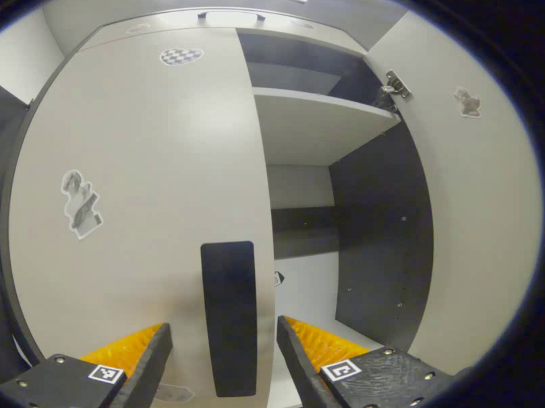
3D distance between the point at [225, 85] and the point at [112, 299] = 0.237 m
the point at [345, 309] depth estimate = 0.470 m
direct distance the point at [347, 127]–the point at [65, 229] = 0.405 m
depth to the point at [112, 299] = 0.114 m
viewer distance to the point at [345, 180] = 0.486 m
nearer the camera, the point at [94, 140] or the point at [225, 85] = the point at [94, 140]
